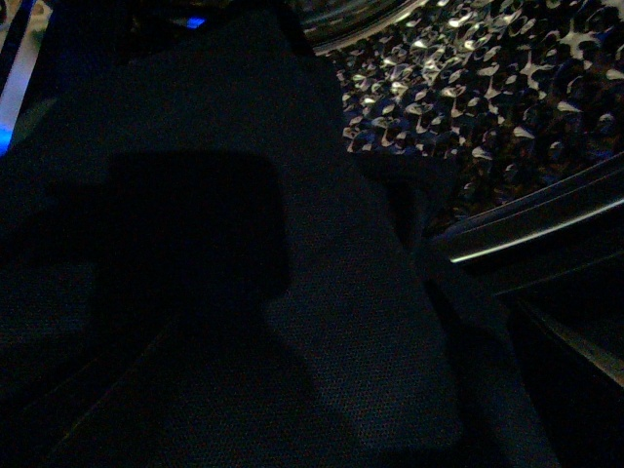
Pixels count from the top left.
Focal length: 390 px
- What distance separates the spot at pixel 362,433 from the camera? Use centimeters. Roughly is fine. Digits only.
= 8
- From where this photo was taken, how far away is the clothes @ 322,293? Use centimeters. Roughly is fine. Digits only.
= 10
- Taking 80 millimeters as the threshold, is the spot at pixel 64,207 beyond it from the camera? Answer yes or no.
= Yes.
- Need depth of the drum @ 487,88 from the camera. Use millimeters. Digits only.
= 324
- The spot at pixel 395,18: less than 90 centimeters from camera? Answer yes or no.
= Yes.
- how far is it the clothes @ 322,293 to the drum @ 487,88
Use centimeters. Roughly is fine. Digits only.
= 30
